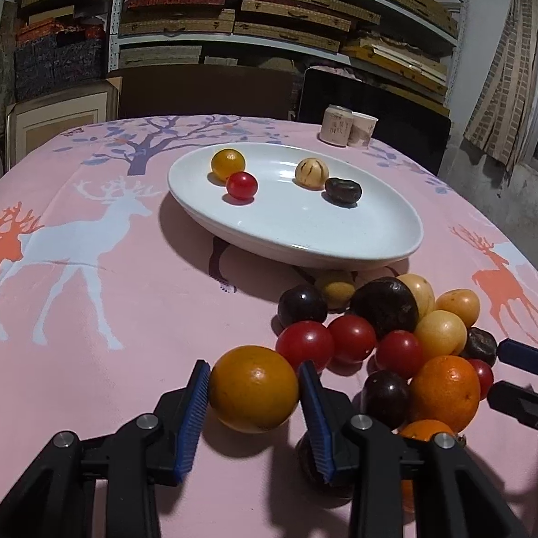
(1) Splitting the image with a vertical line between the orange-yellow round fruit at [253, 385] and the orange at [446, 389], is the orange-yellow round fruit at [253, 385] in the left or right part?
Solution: left
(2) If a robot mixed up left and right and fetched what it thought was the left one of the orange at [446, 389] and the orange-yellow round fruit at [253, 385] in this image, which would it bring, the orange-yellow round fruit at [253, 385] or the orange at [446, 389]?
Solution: the orange
